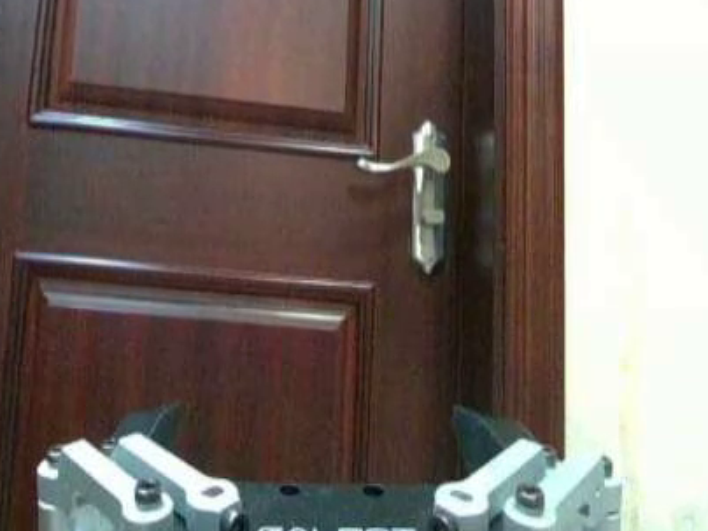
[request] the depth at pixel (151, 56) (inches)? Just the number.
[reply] 26.7
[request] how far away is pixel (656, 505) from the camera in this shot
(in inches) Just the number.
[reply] 26.5
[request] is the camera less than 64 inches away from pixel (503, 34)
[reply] Yep.
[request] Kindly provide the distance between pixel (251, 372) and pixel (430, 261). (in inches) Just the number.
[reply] 9.7
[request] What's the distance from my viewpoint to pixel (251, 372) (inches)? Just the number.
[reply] 26.9
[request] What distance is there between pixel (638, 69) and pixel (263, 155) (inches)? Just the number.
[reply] 17.9
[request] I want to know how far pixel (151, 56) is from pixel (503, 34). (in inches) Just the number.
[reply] 16.7
